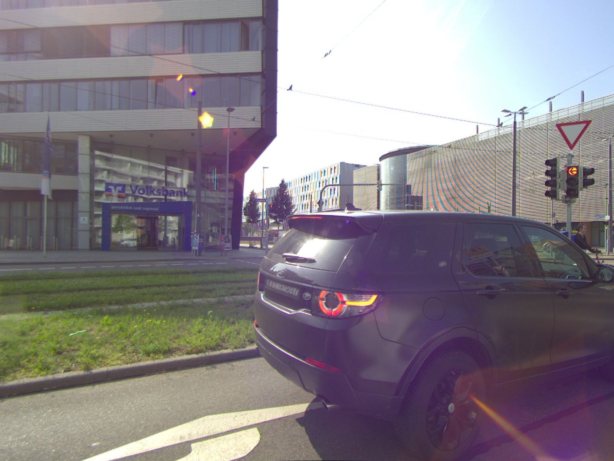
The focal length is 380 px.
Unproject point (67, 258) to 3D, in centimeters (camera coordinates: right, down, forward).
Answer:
(-1077, 123, 1757)

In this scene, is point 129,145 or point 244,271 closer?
point 244,271

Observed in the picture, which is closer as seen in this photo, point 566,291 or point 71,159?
point 566,291

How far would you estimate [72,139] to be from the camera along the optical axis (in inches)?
1202

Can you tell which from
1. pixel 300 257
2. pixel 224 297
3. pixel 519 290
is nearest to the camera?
pixel 300 257

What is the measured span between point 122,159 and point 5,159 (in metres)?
7.84

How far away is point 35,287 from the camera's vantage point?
29.2 feet

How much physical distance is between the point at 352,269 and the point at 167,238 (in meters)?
37.5

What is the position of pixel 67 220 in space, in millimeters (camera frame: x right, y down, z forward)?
(-19338, -758, 31564)

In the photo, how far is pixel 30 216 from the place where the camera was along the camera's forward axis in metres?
31.6

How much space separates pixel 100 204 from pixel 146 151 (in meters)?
6.13

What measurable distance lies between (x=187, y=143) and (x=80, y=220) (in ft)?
32.0

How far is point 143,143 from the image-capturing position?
32.0 metres

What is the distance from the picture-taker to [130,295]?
774 cm

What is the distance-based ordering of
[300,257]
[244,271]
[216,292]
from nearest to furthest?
[300,257], [216,292], [244,271]

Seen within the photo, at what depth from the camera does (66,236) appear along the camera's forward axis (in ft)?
104

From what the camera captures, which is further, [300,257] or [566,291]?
[566,291]

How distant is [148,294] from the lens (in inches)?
315

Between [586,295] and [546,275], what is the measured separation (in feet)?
1.56

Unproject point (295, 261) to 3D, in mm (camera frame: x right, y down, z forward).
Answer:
(-77, 205, 2572)

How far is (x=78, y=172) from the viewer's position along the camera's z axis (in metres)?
28.8

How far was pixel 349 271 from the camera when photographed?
7.59 feet

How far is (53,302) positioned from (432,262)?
7053 mm
